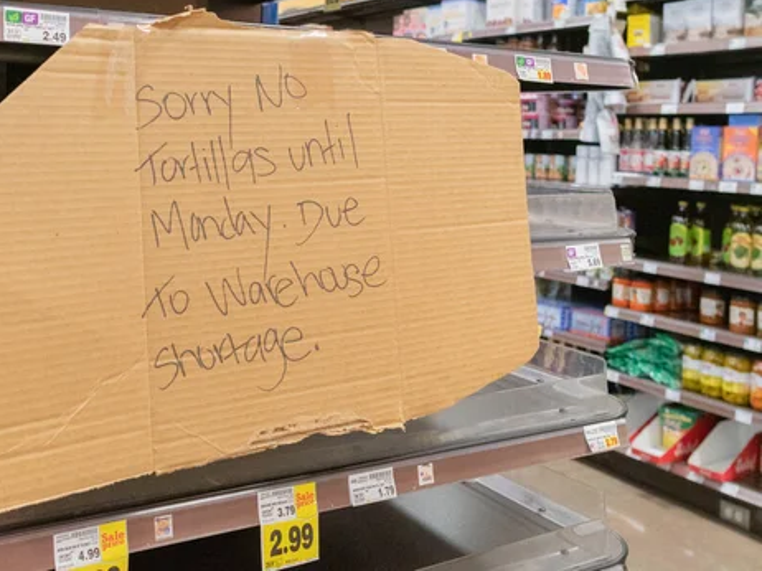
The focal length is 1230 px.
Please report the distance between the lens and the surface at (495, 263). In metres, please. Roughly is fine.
2.2 metres.
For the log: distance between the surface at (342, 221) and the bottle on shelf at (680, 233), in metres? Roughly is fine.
2.2 metres.
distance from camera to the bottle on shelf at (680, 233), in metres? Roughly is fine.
4.0 metres.
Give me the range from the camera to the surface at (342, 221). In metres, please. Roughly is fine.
2.1 metres.
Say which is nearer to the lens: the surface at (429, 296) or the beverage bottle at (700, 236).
The surface at (429, 296).
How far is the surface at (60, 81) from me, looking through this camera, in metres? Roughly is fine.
2.0 metres.
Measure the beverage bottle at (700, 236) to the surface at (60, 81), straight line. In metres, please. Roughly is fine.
2.6 metres.
